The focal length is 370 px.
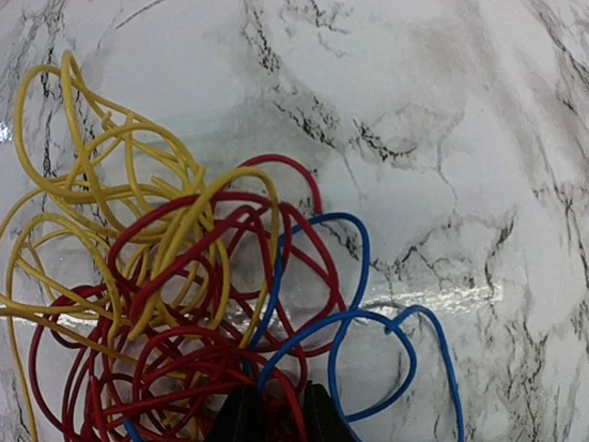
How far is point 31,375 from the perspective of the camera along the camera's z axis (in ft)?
0.32

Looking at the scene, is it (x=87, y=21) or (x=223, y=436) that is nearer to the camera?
(x=223, y=436)

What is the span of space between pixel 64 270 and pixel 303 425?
0.10 meters

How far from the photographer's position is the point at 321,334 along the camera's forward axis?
4.08 inches

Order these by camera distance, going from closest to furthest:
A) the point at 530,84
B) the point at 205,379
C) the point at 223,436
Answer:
1. the point at 223,436
2. the point at 205,379
3. the point at 530,84

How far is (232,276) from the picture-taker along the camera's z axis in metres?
0.11

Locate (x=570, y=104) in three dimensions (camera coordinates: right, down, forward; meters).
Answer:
(0.110, -0.045, 0.113)

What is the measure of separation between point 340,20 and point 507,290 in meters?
0.11

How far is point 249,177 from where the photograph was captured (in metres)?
0.11

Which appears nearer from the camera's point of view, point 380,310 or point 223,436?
point 223,436

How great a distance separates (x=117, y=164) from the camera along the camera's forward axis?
120 mm

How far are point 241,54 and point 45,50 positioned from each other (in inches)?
4.07

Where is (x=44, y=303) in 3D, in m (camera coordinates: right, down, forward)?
(-0.092, 0.031, 0.112)

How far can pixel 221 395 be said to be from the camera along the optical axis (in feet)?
0.32

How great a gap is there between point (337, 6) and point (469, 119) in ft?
0.22

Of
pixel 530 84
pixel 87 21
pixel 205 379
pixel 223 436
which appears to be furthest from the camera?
pixel 87 21

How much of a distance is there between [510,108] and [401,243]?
6.6 cm

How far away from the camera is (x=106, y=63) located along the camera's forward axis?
0.426 ft

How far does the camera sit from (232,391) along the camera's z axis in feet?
0.29

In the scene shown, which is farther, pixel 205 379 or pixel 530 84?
pixel 530 84

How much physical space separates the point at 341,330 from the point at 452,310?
0.113ft

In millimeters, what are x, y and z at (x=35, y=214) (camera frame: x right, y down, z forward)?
(-100, -2, 119)

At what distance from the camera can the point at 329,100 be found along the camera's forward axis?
119 mm
